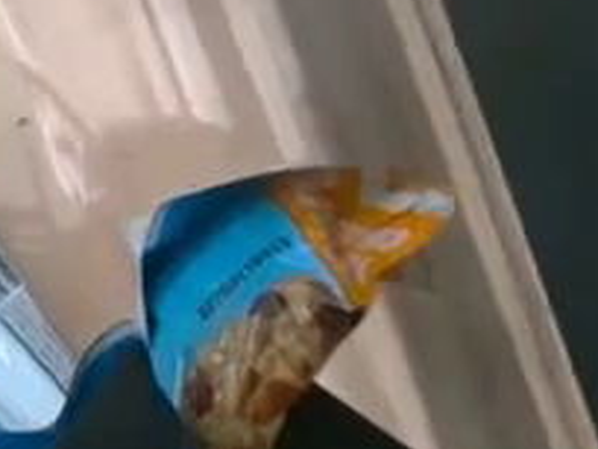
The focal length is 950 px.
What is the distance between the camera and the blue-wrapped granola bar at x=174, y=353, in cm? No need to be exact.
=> 9 centimetres from the camera.
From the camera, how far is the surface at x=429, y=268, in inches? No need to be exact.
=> 10 inches or so.
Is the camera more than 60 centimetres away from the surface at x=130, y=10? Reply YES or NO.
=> NO.
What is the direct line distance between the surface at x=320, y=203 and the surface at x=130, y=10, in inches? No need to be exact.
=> Just about 7 inches.
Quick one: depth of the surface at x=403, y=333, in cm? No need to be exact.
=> About 26 centimetres.
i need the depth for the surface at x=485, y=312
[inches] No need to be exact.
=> 10 inches, roughly.
